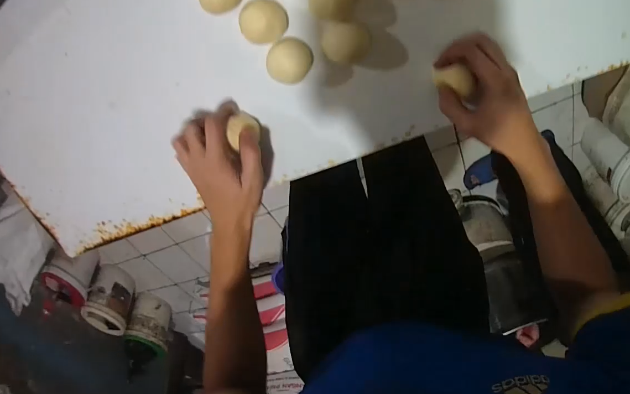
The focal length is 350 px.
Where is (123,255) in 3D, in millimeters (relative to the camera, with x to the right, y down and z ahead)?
(-1114, 364, 1753)

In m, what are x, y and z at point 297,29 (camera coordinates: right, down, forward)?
(-0.024, -0.181, 0.345)

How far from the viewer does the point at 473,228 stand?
139.0 cm

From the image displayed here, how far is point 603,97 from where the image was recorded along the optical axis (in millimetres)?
971

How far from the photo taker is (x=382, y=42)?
0.34 m

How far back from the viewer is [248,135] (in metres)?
0.39

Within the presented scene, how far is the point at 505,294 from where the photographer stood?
1.17 m

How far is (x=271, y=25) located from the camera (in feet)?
1.02

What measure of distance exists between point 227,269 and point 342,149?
0.21 m

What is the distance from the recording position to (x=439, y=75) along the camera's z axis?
13.89 inches

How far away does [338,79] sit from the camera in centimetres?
37.5

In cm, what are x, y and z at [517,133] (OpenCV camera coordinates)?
(21.5, -6.4, 31.7)

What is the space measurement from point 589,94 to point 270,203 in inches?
59.10

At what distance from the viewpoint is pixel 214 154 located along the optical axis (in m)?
0.37
